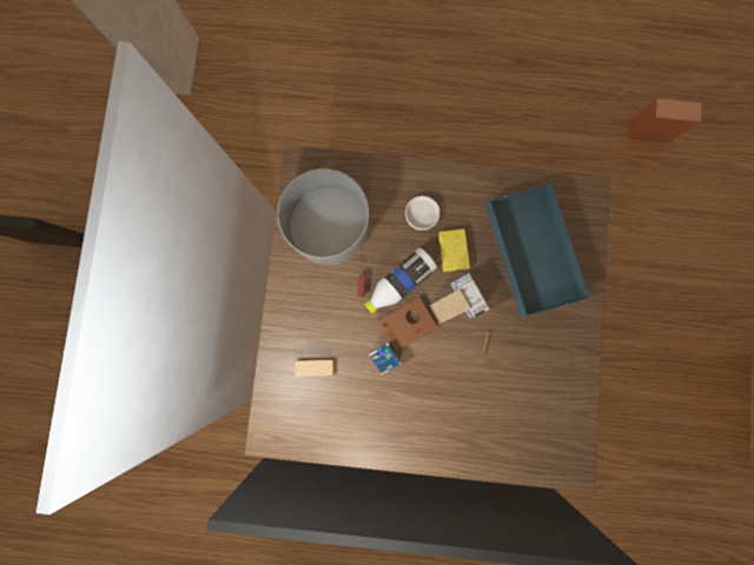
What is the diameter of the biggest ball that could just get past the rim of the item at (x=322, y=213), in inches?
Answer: approx. 7.6 in
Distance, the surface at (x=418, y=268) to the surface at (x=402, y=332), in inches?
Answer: approx. 6.1 in
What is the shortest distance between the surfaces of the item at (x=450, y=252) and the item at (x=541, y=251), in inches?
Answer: approx. 2.9 in
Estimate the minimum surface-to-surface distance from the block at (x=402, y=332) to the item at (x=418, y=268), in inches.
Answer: approx. 0.6 in
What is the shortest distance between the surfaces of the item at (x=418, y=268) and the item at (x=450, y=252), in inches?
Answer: approx. 0.8 in
